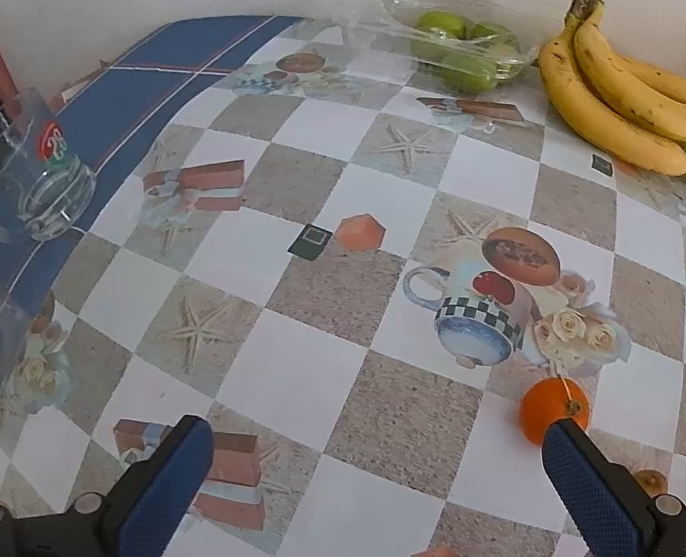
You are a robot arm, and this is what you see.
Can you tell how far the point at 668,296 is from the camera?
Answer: Close to 20.6 cm.
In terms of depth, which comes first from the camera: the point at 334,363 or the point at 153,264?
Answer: Closer: the point at 334,363
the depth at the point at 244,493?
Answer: Close to 17.7 cm.
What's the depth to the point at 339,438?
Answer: It's 18.9 cm away.
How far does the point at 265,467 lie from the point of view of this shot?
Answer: Depth: 18.4 cm.
